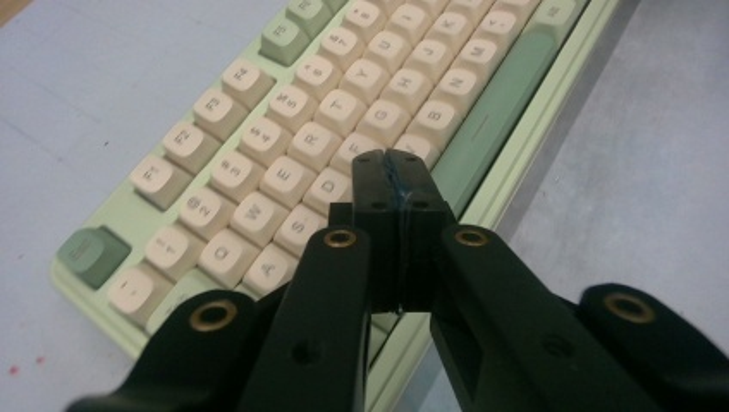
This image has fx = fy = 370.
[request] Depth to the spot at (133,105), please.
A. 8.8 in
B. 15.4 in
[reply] A
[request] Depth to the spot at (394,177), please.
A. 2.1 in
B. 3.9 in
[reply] B
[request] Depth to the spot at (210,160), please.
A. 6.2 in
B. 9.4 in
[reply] A
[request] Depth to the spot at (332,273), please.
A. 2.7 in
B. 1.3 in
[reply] A
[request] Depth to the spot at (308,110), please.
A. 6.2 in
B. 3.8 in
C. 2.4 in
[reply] A
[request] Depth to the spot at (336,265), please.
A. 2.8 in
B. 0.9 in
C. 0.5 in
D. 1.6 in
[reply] A
